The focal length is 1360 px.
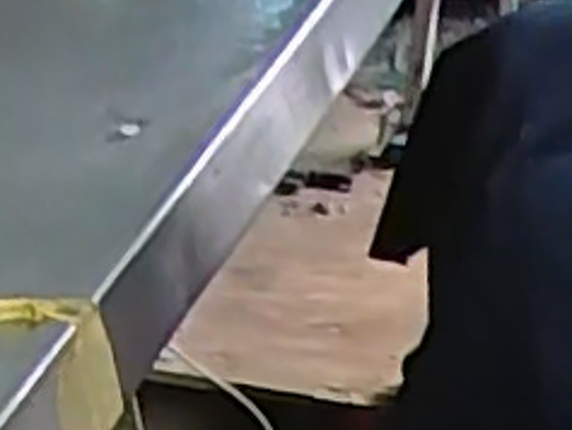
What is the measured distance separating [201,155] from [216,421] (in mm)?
792

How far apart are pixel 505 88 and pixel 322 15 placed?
31.4cm

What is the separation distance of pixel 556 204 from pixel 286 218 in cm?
78.4

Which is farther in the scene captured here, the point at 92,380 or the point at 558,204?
the point at 558,204

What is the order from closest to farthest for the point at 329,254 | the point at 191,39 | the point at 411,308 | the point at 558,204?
the point at 191,39
the point at 558,204
the point at 411,308
the point at 329,254

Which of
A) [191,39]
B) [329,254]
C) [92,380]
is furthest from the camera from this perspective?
[329,254]

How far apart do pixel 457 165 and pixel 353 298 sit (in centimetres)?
57.2

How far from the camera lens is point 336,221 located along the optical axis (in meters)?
1.727

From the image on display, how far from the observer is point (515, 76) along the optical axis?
3.304ft

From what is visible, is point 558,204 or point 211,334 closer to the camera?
point 558,204

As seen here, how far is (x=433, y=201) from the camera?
1.046 metres

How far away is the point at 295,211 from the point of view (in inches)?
69.34

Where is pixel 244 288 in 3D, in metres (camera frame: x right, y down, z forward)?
(-0.048, 0.087, 1.600)

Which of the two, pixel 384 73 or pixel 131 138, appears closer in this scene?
pixel 131 138

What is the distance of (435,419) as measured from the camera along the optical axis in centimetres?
131.9

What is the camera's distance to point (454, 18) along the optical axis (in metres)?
2.268

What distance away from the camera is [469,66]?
1019 millimetres

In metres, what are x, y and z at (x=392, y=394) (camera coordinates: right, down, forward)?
(0.111, 0.189, 1.419)

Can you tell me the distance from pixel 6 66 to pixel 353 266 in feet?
3.200

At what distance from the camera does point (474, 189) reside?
3.345 feet

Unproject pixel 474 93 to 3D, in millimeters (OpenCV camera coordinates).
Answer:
(139, -90, 1011)

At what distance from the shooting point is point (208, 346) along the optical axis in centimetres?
149.3

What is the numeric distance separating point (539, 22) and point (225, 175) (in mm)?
426
